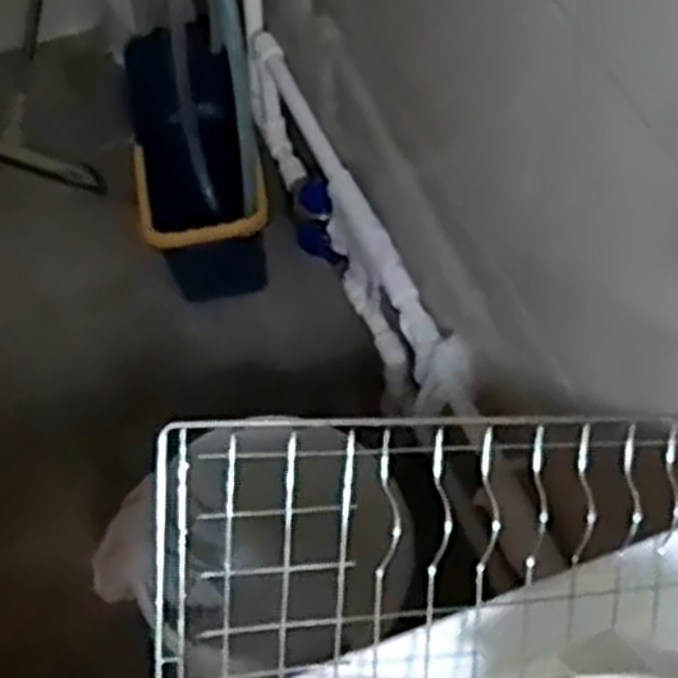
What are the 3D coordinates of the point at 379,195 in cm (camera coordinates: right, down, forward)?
(5.3, -18.8, 136.8)

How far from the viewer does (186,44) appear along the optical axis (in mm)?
1727

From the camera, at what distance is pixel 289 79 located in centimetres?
140.1

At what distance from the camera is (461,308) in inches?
47.91

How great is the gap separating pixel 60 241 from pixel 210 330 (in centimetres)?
31.2

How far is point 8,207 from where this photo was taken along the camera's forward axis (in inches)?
70.74

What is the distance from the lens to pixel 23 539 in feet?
5.061

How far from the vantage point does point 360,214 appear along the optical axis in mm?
1269

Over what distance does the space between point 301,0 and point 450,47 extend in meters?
0.220

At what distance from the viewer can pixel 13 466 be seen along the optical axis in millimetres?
1569

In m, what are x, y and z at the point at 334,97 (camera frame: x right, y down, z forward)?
(-0.008, -0.345, 1.505)

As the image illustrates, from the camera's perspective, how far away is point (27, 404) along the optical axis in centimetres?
160.3

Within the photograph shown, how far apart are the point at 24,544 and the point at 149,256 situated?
516mm

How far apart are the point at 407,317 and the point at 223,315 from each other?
1.905 feet

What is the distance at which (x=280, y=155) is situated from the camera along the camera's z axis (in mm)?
1524

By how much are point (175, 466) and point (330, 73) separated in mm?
1157

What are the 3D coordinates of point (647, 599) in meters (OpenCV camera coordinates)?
(0.178, 0.150, 0.572)
